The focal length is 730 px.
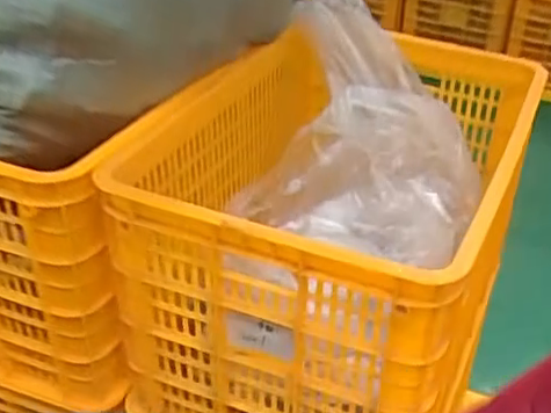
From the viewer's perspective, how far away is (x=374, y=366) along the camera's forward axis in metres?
0.797

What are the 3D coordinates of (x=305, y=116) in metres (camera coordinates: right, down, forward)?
(0.056, -0.163, 1.343)

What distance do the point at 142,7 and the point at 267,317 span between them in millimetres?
462

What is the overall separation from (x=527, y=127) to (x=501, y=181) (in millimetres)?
170

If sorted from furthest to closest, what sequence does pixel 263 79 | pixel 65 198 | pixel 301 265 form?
pixel 263 79
pixel 65 198
pixel 301 265

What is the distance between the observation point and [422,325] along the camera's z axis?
72.7 centimetres

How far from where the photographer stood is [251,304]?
0.811m

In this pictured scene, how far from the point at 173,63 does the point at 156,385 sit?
1.544 ft

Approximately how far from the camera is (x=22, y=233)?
892 millimetres

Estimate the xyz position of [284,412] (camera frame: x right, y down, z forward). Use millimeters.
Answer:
(11, 252, 891)

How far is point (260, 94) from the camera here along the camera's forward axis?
118.6 cm

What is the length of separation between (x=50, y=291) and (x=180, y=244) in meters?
0.216

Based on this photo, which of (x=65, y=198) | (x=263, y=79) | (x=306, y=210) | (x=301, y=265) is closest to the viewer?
(x=301, y=265)

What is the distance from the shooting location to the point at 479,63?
1322 millimetres

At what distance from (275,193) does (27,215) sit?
0.288 meters

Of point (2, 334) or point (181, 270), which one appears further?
point (2, 334)

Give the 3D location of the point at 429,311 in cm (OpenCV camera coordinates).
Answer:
(15.3, 10.4, 71.6)

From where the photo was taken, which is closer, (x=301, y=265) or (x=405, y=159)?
(x=301, y=265)

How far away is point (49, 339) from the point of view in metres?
0.977

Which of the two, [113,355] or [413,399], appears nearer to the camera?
[413,399]

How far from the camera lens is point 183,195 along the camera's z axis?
0.979 m

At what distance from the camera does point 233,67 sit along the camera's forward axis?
1062 millimetres

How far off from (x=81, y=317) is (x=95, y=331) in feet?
0.085
